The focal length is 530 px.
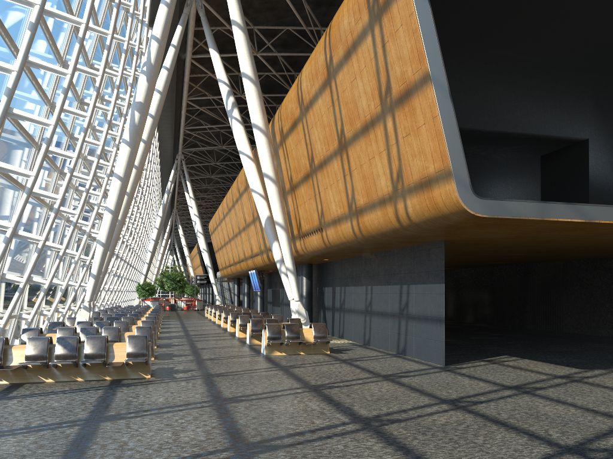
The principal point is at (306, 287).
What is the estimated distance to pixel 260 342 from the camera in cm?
1785

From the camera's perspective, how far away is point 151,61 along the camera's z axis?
16.8 meters

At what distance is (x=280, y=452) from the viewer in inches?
230

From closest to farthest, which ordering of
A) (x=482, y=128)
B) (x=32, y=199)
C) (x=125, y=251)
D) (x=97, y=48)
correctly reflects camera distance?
(x=32, y=199) < (x=482, y=128) < (x=97, y=48) < (x=125, y=251)

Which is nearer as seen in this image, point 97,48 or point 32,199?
point 32,199

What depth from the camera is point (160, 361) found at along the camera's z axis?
44.1 ft

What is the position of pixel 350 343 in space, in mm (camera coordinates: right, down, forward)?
(1528, 1971, 18331)

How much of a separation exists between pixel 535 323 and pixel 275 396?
19870 millimetres

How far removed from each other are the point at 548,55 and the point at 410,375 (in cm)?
1037

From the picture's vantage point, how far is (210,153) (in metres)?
59.0

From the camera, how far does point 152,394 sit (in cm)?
917

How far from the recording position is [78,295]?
83.9 feet

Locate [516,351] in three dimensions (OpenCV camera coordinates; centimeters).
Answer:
(629, 195, 1578)

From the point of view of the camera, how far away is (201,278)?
2208 inches

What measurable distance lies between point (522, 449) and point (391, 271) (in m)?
10.00

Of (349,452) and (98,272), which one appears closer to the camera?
(349,452)

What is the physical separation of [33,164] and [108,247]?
4987mm

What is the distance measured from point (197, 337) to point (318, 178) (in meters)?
8.63

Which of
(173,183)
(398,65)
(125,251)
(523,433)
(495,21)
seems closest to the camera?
(523,433)

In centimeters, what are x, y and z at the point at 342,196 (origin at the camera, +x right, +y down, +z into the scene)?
(94, -235, 1367)

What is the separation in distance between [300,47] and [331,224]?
23571 mm

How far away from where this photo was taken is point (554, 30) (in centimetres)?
1348

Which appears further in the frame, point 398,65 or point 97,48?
point 97,48
